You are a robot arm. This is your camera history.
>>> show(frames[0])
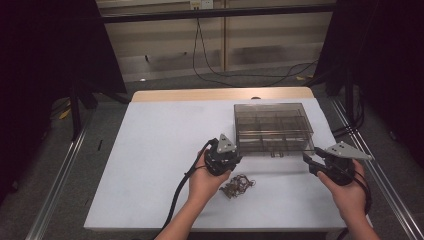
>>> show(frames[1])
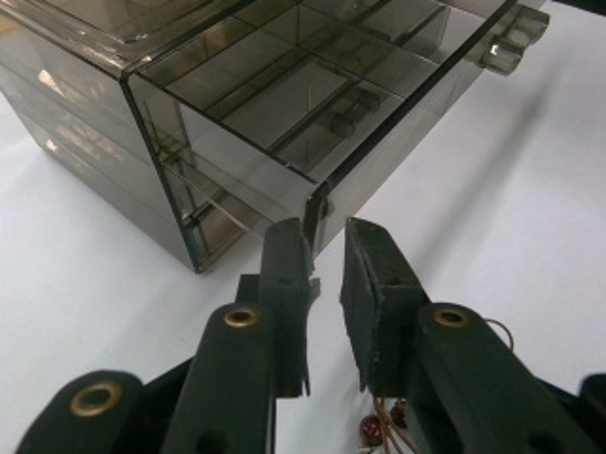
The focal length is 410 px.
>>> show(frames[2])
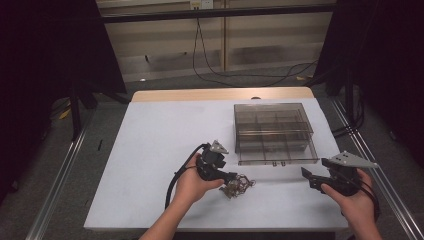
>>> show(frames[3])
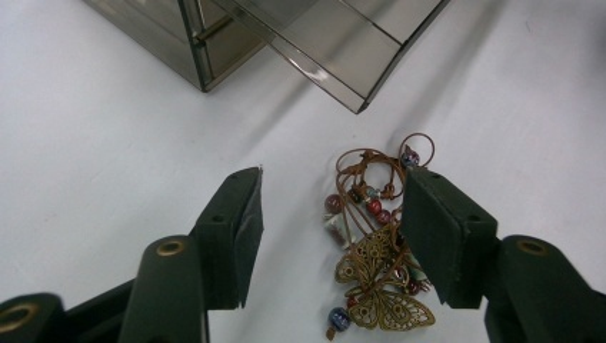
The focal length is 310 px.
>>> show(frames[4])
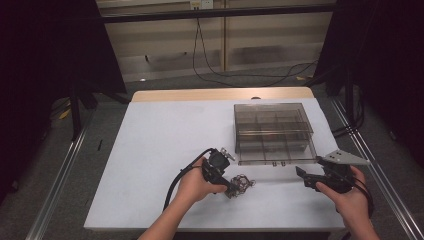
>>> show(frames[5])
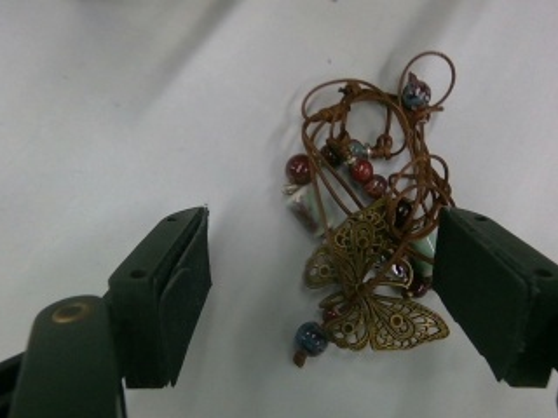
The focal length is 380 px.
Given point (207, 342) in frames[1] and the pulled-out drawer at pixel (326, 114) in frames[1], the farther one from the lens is the pulled-out drawer at pixel (326, 114) in frames[1].
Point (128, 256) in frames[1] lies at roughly 7.5 inches from the camera.
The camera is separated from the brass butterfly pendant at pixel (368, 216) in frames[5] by 4.8 inches.
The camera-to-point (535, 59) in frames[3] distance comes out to 9.1 inches.
